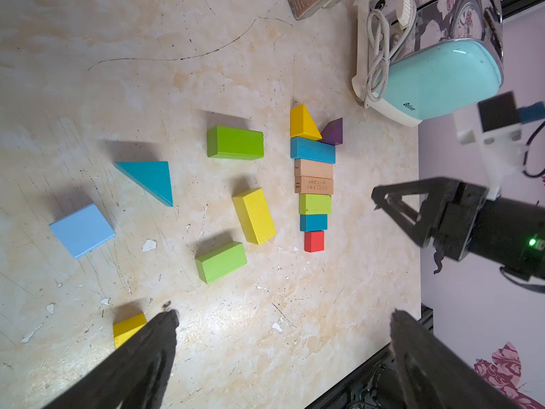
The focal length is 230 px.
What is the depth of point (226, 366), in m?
0.278
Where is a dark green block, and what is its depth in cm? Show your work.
Location: (230, 142)
Edge pixels: (207, 141), (263, 144)
Apparent size = √((263 − 207)² + (144 − 141)²) = 56 px
True size ≈ 6.6 cm
Depth = focal length × true size / apparent size = 230 × 6.6 / 56 = 27.1 cm
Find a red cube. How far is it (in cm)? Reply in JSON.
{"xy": [314, 237], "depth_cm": 35.7}
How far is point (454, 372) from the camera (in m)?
0.063
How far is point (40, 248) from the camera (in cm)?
18.2
